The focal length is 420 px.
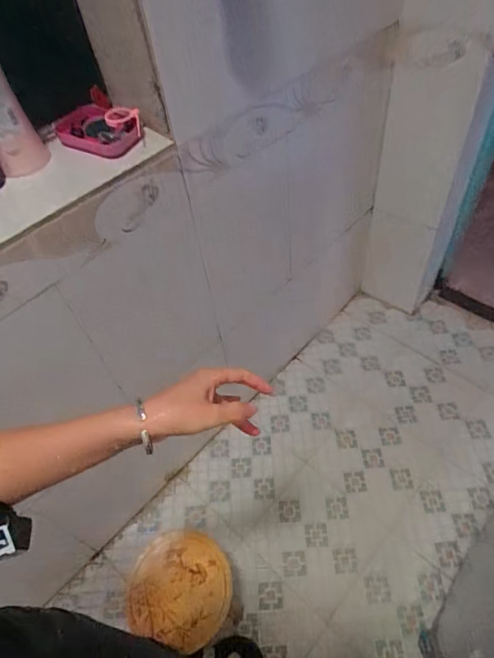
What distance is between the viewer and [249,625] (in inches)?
42.26

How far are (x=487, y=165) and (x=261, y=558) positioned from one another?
1308 millimetres

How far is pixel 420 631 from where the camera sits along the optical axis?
104.9cm

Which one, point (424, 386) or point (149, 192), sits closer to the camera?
point (149, 192)

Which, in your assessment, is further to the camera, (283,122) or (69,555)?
(69,555)

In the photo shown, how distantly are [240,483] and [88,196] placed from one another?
94.7 centimetres

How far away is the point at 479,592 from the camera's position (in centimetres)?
102.9

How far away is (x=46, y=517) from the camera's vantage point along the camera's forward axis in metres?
1.112

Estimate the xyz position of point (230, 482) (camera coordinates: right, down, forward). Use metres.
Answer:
(-0.049, 0.469, 1.291)

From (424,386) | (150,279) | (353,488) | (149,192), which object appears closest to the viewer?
(149,192)

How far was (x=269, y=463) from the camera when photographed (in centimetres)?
129.3

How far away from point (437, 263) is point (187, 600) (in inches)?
50.43

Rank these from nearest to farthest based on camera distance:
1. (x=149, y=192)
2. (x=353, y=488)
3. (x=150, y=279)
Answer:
(x=149, y=192) < (x=150, y=279) < (x=353, y=488)

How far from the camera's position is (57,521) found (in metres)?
1.113

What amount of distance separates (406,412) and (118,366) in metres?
0.950

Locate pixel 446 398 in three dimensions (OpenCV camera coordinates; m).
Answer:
(0.658, 0.230, 1.395)

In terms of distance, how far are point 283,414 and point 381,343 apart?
0.457m

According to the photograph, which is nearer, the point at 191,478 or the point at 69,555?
the point at 69,555

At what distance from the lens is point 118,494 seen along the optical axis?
1.159 meters

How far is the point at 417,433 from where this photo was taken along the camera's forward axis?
134.6cm

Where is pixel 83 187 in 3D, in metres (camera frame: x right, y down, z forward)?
(-0.307, -0.267, 0.796)

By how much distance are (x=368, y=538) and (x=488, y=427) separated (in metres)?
0.521

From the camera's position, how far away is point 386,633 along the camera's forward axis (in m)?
1.026
